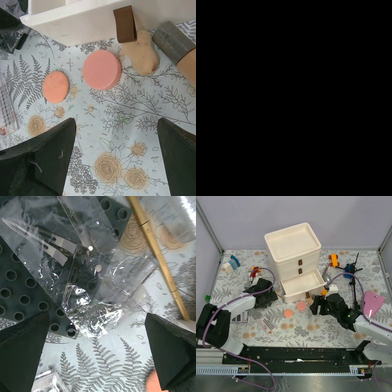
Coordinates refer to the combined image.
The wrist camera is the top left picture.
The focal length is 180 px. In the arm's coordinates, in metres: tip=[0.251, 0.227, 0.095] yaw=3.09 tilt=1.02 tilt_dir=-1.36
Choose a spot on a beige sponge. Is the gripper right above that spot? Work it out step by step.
Beige sponge: at (140, 53)
Spot straight below the gripper: (144, 119)
Gap right in the picture: about 0.007 m (measured in the arm's xy plane; from this camera angle, the point appears left of the landing spot)
Gap up in the picture: about 0.076 m
Picture right, in the arm's axes = (cos(yaw), sin(yaw)) = (cos(3.09), sin(3.09)) = (-0.999, 0.052)
Picture up, in the arm's axes = (-sin(yaw), cos(yaw)) = (-0.052, -0.999)
Move = gap right * picture right + gap up * picture up = 0.007 * (-0.999, 0.052) + 0.076 * (-0.052, -0.999) = (-0.011, -0.076) m
Goal = tip + move = (0.251, 0.227) + (-0.011, -0.076) = (0.240, 0.151) m
Length of the move = sqrt((-0.011)^2 + (-0.076)^2) = 0.077 m
Lined up (within 0.02 m)? 0.077 >= 0.02, so no
